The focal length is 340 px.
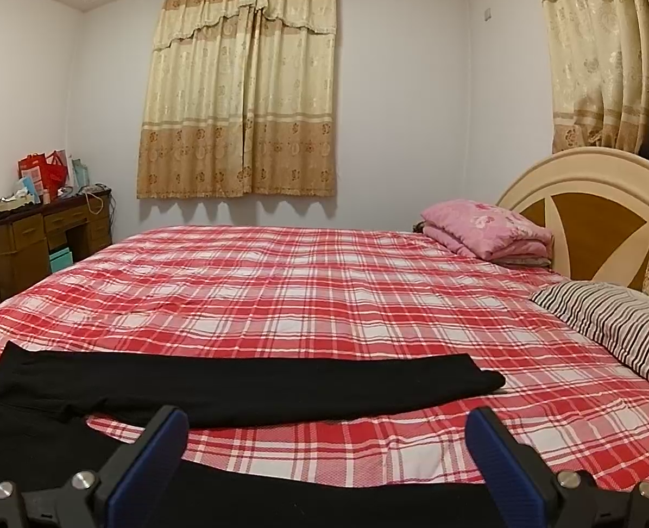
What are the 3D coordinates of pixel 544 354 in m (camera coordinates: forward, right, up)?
(0.491, 0.401, -0.149)

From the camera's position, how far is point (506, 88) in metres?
1.502

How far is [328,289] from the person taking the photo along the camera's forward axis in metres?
0.752

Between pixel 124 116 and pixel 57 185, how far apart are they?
721 millimetres

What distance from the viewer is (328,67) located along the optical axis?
1953mm

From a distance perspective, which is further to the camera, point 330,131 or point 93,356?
point 330,131

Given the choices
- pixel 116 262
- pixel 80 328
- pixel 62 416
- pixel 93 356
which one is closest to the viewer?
pixel 62 416

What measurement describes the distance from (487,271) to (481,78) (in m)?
1.609

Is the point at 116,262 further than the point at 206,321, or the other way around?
the point at 116,262

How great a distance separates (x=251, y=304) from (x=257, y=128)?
69.63 inches

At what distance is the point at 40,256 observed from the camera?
4.706 feet

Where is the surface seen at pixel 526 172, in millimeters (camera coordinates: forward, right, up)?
(1312, 933, 461)

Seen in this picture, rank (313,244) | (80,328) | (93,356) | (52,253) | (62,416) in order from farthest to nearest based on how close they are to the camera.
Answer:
(52,253) > (313,244) > (80,328) > (93,356) > (62,416)

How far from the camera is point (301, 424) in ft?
1.099

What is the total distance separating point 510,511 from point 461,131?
8.004 ft

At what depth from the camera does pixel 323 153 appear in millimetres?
2135

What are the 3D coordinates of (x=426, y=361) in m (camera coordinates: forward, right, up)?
(0.469, 0.154, -0.143)

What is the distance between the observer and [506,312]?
0.667m

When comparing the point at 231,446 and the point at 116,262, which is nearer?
the point at 231,446

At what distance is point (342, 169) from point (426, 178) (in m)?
0.582

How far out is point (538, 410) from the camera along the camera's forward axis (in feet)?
1.046

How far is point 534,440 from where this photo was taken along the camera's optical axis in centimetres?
26.9

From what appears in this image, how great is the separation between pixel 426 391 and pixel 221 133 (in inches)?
85.04
